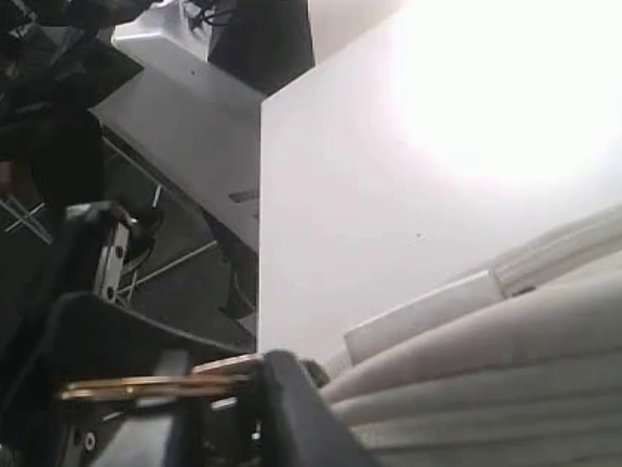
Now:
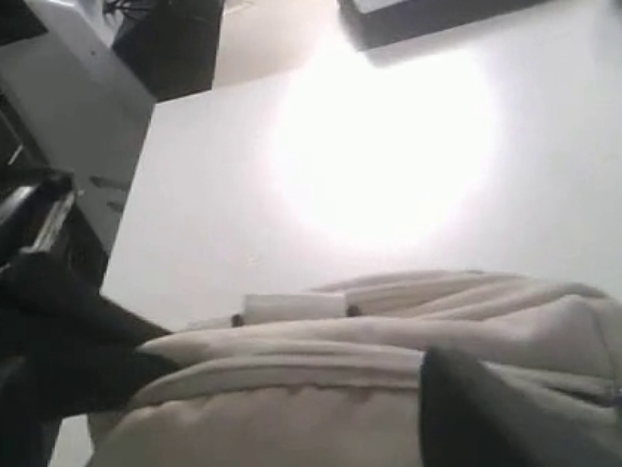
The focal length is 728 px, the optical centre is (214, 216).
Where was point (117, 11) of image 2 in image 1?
[203, 22]
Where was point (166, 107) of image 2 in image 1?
[275, 99]
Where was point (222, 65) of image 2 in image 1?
[320, 35]
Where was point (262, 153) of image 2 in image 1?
[388, 111]
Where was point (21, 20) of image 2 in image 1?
[118, 65]
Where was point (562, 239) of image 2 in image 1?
out of view
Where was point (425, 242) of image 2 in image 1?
[617, 148]
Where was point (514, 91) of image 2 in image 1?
out of view
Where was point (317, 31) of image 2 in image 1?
out of view
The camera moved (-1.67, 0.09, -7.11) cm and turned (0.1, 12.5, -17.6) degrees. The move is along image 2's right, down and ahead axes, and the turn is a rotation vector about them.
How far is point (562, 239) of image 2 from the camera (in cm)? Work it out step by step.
In image 1: out of view, so can't triangulate
Depth by eye ≈ 58.9 cm
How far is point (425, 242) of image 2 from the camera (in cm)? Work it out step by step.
In image 1: (617, 148)
Lens distortion: small
Corrected for the turn = (617, 148) rotated by (-0.1, -12.5, 17.6) degrees = (433, 246)
Parallax in x = 433 − 425 = 8 px, too small to triangulate
Depth by eye ≈ 63.7 cm
